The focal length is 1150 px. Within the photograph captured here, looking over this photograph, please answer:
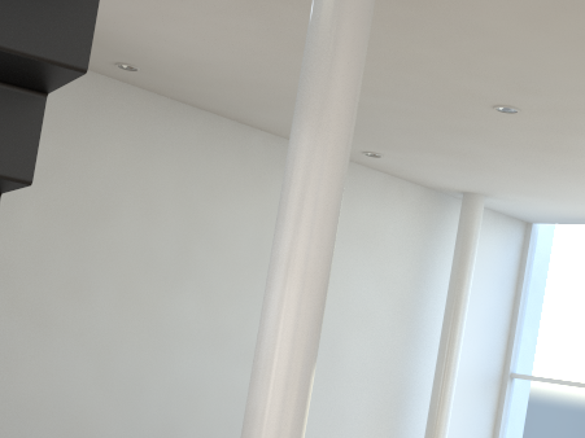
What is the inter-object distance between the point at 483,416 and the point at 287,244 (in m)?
5.86

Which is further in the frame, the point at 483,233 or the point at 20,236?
the point at 483,233

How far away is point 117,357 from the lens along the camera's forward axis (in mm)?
6069

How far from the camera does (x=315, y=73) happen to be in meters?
2.71

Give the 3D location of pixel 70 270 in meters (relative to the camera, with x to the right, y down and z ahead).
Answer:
(-1.13, 0.26, 5.87)

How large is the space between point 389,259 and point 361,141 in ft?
3.82

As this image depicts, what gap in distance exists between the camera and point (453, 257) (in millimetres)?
7629

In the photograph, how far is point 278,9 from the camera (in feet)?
14.6

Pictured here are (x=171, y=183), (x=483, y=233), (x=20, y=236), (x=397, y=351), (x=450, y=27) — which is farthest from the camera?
(x=483, y=233)

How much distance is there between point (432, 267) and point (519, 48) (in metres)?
3.49

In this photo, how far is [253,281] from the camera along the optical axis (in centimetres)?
671

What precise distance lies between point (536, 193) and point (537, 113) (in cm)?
203

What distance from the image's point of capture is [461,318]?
7512 mm

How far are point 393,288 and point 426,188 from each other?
718 millimetres

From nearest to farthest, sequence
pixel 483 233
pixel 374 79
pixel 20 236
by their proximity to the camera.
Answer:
pixel 374 79, pixel 20 236, pixel 483 233

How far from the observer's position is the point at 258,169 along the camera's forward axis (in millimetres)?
6718

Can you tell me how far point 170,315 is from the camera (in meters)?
6.30

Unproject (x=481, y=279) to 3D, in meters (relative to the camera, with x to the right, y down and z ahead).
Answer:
(1.34, 0.43, 8.14)

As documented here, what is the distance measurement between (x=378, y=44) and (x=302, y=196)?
2125 millimetres

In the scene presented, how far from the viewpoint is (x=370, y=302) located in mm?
7370

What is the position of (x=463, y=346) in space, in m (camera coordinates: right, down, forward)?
(1.20, 0.89, 8.02)

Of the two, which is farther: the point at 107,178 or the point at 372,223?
the point at 372,223

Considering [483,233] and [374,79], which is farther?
[483,233]
